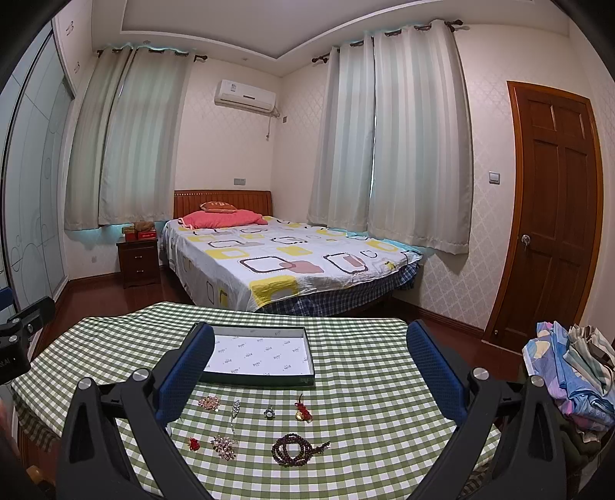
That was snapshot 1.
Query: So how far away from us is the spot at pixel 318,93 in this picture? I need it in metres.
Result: 2.41
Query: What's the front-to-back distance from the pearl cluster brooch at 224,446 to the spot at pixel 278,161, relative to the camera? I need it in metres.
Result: 2.79
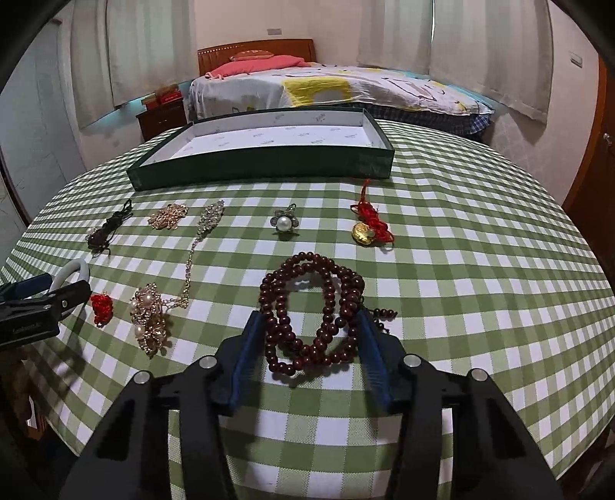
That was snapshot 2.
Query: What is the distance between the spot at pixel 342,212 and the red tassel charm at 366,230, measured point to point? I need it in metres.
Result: 0.04
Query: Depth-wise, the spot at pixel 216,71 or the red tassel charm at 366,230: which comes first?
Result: red tassel charm at 366,230
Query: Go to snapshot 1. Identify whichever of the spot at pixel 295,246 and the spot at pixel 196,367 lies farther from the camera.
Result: spot at pixel 295,246
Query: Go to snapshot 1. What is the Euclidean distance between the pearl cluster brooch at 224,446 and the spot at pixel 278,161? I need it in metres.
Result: 3.27
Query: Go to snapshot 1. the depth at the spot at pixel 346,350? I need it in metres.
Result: 0.62
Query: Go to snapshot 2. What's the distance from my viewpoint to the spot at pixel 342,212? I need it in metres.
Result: 0.19
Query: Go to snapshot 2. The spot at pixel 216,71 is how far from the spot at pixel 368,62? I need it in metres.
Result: 1.40
